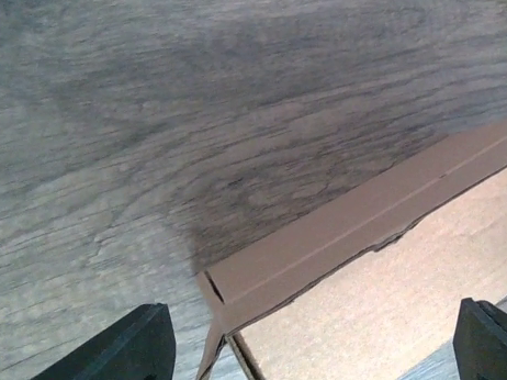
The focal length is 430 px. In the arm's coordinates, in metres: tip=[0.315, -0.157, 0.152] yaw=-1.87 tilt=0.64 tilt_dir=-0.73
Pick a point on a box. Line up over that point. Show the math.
Box: pixel (334, 304)
Going straight down, the gripper lands at: (272, 297)
Offset right in the image ≈ 0.021 m
Offset up in the image ≈ -0.003 m
Image right, in the arm's axes = (cos(yaw), sin(yaw)) = (cos(-1.87), sin(-1.87)) = (-0.295, -0.956)
Image up, in the arm's axes = (-sin(yaw), cos(yaw)) = (0.956, -0.295)
Move = offset right × image right + offset up × image up = 0.021 × (-0.295, -0.956) + (-0.003) × (0.956, -0.295) = (-0.009, -0.019) m
New position = tip + move = (0.315, -0.157) + (-0.009, -0.019) = (0.306, -0.176) m
Distance to move = √((-0.009)² + (-0.019)²) = 0.021 m
Lined up before moving (within 0.02 m)? 0.021 ≥ 0.02, so no
